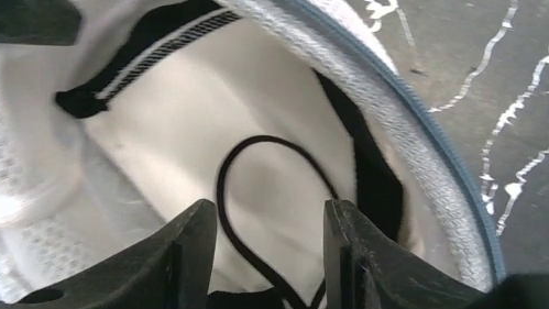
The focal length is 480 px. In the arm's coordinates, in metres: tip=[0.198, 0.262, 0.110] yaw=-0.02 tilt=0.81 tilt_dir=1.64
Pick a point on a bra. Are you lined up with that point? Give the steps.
Bra: pixel (202, 106)
Spot straight below the gripper: (284, 182)
Gap right in the image ~ -0.035 m
Gap up in the image ~ 0.033 m
Image right, in the arm's axes = (cos(yaw), sin(yaw)) = (cos(-0.02), sin(-0.02)) = (1.000, -0.020)
Image up, in the arm's axes = (-sin(yaw), cos(yaw)) = (0.020, 1.000)
Move = gap right * image right + gap up * image up = -0.035 * (1.000, -0.020) + 0.033 * (0.020, 1.000) = (-0.034, 0.034) m
New position = tip + move = (0.198, 0.262) + (-0.034, 0.034) = (0.164, 0.296) m
Length of the move = sqrt((-0.034)**2 + 0.034**2) = 0.048 m
Lined up (within 0.02 m)? 0.048 >= 0.02, so no
